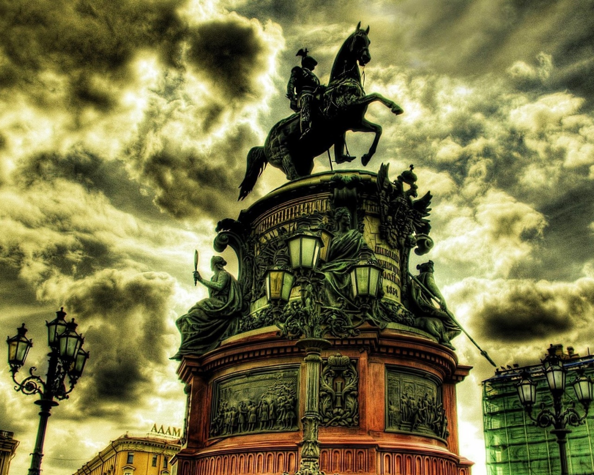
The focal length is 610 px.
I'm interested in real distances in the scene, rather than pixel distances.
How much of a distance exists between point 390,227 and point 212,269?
19.0 feet

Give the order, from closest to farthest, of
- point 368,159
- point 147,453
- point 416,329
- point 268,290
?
1. point 268,290
2. point 416,329
3. point 368,159
4. point 147,453

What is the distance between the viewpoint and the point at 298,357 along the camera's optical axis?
15383mm

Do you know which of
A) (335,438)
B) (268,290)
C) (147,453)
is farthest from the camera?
(147,453)

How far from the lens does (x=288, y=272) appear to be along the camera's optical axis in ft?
33.0

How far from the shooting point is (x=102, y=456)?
76.7m

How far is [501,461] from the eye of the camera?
40938 mm

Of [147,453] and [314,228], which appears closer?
[314,228]

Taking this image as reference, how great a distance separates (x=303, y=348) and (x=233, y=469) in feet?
22.3

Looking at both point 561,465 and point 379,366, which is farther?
point 379,366

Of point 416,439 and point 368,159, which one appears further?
point 368,159

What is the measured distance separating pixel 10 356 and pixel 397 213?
448 inches

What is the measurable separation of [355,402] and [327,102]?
10332 millimetres

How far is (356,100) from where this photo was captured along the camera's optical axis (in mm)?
19984

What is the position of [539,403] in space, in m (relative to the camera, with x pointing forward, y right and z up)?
(41.69, 16.62, -11.40)

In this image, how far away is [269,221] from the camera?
1933 centimetres

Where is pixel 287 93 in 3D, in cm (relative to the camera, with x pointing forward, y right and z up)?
(2305, -34, 546)

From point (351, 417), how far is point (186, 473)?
4.98 m

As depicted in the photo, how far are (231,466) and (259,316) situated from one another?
4094mm

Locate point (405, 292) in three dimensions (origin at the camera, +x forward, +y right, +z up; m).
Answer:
(18.00, 3.22, -1.64)

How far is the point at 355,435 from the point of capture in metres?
14.3

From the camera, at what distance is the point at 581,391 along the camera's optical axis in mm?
13359

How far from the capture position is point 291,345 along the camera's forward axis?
15305 mm
